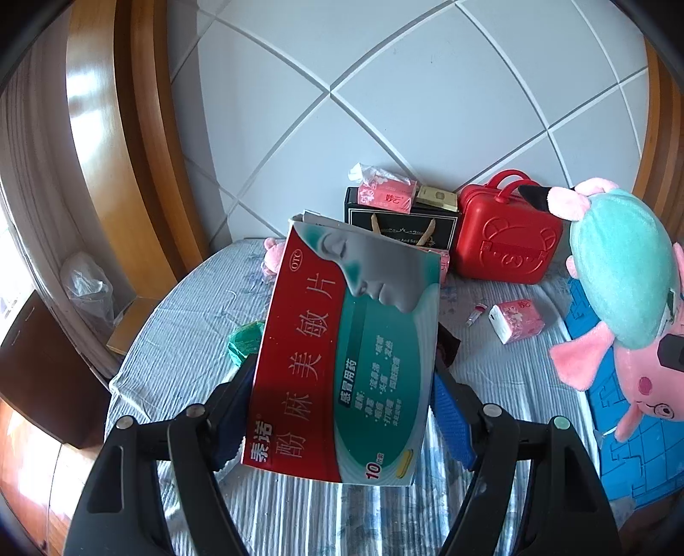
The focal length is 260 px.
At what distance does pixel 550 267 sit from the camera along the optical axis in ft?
2.300

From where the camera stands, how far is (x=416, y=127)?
541 mm

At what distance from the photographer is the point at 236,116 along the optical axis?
0.550m

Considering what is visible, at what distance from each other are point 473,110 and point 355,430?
0.710 meters

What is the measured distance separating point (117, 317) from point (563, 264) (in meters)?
2.006

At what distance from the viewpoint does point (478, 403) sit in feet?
0.252

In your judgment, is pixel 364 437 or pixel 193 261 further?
pixel 193 261

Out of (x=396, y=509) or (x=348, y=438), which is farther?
(x=396, y=509)

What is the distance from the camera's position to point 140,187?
54.8 cm

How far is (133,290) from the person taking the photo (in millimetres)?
957

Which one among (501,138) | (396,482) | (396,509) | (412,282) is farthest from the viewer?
(501,138)

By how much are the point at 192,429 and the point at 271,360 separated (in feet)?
0.127

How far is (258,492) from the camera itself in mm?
306

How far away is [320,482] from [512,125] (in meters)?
0.881

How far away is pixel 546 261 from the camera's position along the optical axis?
548 millimetres

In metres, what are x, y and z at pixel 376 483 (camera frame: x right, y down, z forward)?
(0.013, 0.073, 0.079)

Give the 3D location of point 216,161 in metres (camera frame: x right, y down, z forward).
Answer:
(-0.369, -0.380, 0.644)
